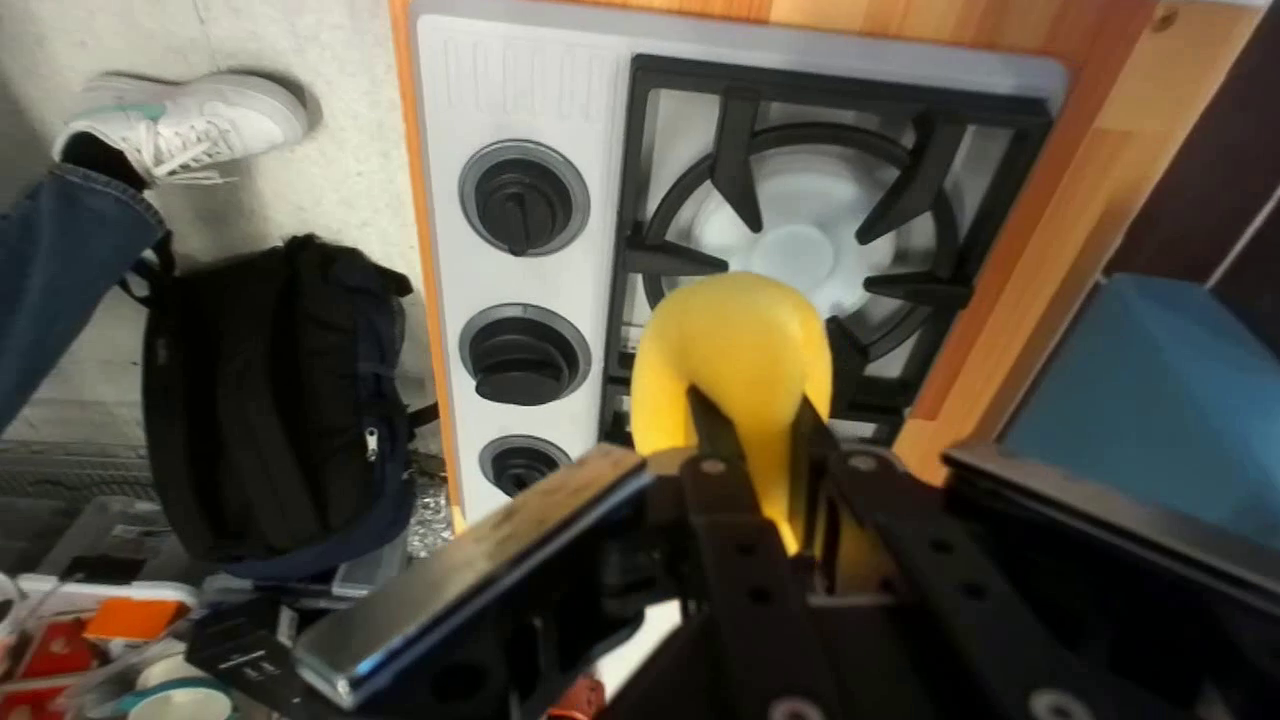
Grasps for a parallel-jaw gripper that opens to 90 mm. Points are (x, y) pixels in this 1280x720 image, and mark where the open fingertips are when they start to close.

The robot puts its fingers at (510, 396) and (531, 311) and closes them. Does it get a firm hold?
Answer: Yes

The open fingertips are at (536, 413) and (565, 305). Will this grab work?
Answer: Yes

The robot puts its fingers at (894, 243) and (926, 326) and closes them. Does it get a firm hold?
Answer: No

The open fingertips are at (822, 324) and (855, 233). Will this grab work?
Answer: No

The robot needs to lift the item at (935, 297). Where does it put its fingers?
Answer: [[901, 317], [930, 252]]

